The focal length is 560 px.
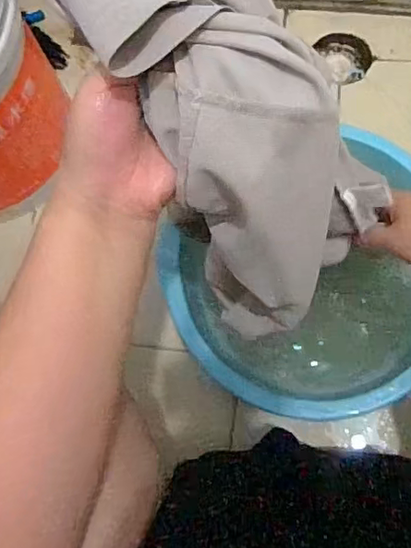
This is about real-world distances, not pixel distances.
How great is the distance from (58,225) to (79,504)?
139 mm

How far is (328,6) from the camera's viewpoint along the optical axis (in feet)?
3.007

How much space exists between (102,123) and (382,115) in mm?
684

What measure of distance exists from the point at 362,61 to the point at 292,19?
0.149 metres

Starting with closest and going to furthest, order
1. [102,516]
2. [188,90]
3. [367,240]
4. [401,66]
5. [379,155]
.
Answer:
[188,90] < [102,516] < [367,240] < [379,155] < [401,66]

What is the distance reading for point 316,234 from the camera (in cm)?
38.2

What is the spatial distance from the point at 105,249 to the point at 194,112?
0.297ft

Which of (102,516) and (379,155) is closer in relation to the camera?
(102,516)

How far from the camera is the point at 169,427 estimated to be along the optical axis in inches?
31.62

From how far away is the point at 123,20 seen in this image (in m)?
0.241

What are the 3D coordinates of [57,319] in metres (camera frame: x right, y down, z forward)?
(-0.075, 0.020, 0.315)

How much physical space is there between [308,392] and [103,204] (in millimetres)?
424

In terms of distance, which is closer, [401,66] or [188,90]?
[188,90]

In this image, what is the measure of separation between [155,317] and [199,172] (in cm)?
52.8

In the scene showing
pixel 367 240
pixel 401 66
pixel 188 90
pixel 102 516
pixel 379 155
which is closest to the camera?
pixel 188 90

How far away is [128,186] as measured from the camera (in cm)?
30.9

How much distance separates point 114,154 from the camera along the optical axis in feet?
0.979

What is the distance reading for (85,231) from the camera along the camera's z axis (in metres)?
0.311

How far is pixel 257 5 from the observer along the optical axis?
0.274 meters

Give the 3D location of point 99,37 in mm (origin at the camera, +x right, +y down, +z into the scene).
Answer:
(-48, -108, 246)

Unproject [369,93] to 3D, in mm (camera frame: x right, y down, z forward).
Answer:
(272, -298, 864)

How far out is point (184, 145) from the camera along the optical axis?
29.0 cm

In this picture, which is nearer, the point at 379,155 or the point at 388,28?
the point at 379,155
